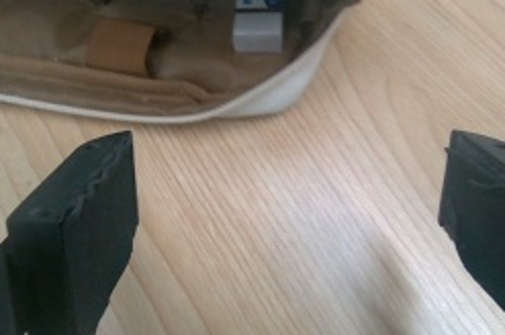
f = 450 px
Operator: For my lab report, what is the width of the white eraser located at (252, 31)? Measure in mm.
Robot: About 17 mm.
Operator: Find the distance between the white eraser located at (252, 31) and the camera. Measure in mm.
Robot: About 159 mm.
